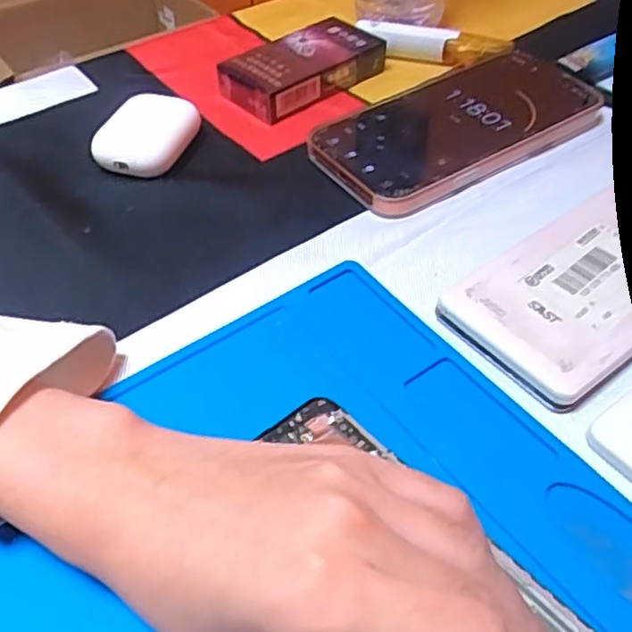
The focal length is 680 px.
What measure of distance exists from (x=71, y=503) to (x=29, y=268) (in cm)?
16.1

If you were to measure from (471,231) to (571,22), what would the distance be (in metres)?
0.28

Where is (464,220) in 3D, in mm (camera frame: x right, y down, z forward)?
(75, -48, 339)

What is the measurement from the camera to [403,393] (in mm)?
270

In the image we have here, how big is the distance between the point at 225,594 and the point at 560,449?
14.3 centimetres

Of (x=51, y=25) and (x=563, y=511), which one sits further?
(x=51, y=25)

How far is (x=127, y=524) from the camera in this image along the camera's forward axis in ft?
0.62

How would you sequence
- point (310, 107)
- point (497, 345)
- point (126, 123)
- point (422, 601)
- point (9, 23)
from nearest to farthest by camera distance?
point (422, 601), point (497, 345), point (126, 123), point (310, 107), point (9, 23)

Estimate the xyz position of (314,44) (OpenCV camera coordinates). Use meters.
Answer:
(-0.001, -0.171, 0.425)

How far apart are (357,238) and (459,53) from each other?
0.19 m

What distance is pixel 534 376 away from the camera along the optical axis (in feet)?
0.87

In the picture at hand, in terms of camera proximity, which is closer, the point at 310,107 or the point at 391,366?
the point at 391,366

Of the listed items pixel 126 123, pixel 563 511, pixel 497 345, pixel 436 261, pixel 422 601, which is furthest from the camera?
pixel 126 123

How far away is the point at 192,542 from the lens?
178 millimetres

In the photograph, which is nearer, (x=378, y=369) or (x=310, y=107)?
(x=378, y=369)

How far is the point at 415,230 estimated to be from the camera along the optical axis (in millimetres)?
337

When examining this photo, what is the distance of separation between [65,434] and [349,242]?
0.17m

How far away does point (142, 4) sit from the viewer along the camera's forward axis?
1.04 meters

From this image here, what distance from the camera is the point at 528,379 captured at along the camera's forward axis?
0.868 feet

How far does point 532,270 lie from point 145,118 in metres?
0.22

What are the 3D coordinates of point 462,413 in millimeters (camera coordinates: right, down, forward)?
(57, 38, 262)

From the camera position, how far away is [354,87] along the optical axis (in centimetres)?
43.4

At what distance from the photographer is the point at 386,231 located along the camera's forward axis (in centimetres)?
33.7
